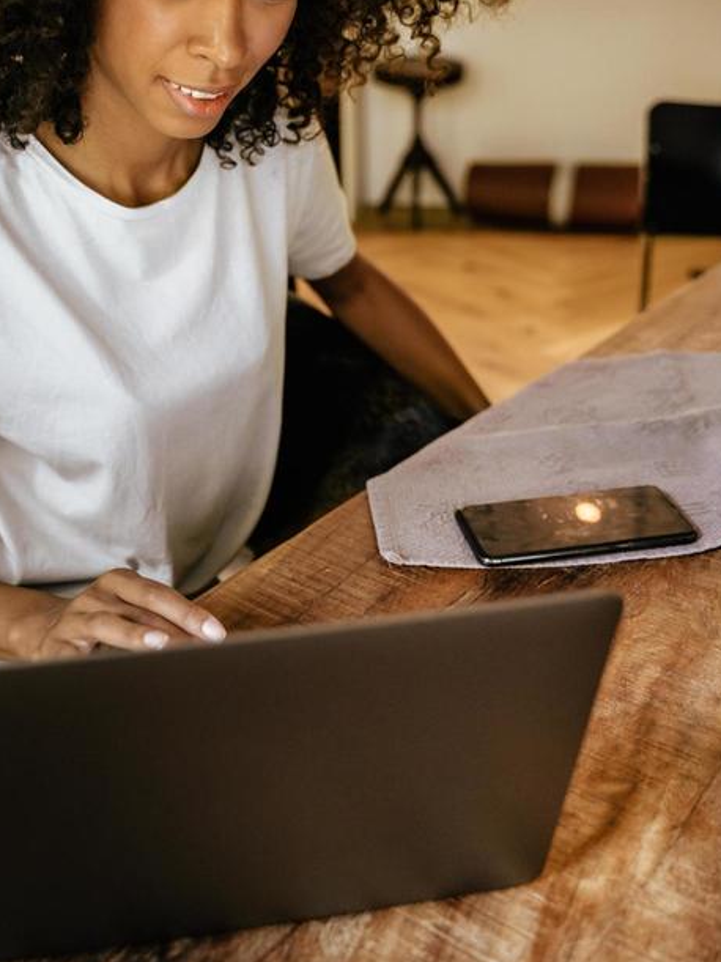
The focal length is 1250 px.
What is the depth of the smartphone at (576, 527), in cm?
96.9
